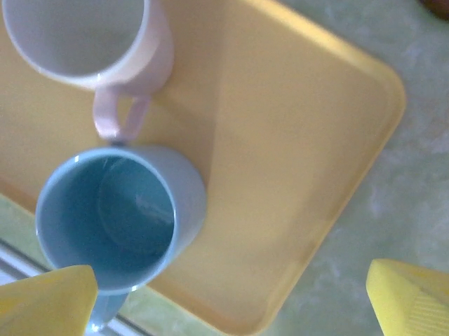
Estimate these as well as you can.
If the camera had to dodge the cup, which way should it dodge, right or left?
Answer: right
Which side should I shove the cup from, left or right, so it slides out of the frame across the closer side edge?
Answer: right
